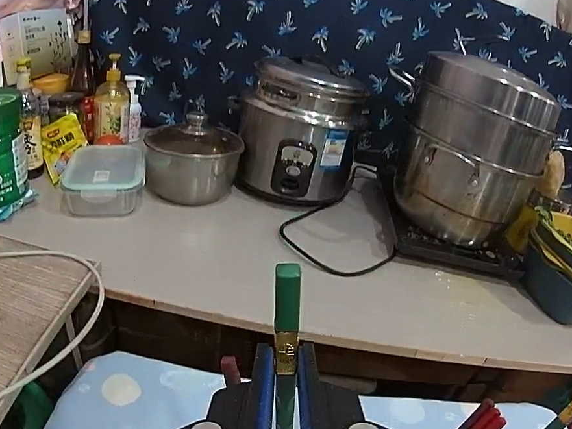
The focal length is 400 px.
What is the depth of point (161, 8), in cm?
82.2
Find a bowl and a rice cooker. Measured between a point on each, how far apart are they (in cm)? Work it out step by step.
Bowl: pixel (570, 305), depth ≈ 58.7 cm
Rice cooker: pixel (303, 111), depth ≈ 66.8 cm
Difference in the image plane ≈ 59.4 cm
Depth difference = 66.8 - 58.7 = 8.1 cm
Straight-line distance = √(difference in the image plane² + depth difference²) = √(59.4² + 8.1²) = 59.9 cm
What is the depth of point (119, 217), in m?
0.639
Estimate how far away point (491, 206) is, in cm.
62.2
